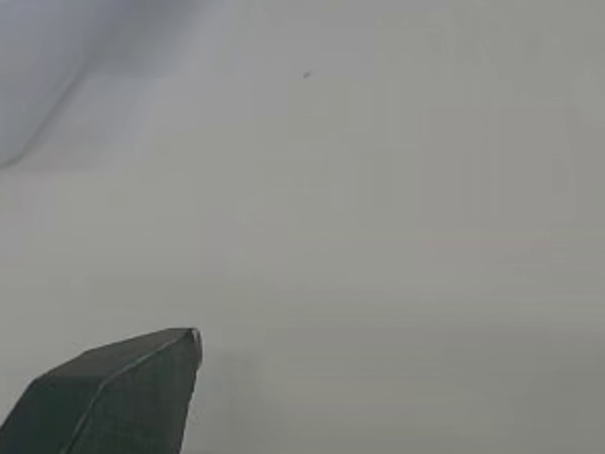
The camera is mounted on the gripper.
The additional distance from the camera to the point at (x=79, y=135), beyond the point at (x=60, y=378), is 3.8 inches.
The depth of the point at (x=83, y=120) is 7.0 inches.
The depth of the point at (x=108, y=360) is 3.5 inches.
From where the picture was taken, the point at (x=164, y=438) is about 3.4 inches away.
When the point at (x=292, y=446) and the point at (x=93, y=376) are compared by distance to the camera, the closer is the point at (x=93, y=376).
